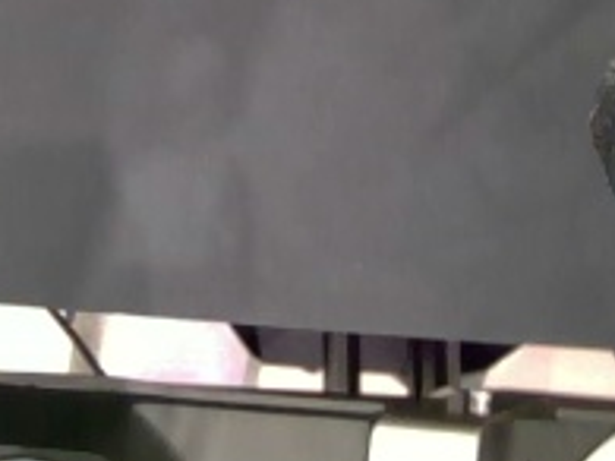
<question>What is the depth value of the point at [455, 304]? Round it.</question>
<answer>That's 43 centimeters.</answer>
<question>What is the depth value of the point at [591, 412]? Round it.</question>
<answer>That's 55 centimeters.</answer>
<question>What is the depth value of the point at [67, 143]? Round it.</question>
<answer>That's 36 centimeters.</answer>
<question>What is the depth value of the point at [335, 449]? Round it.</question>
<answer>That's 49 centimeters.</answer>
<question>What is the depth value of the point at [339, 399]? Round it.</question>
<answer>That's 49 centimeters.</answer>
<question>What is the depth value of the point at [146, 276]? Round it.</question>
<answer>That's 40 centimeters.</answer>
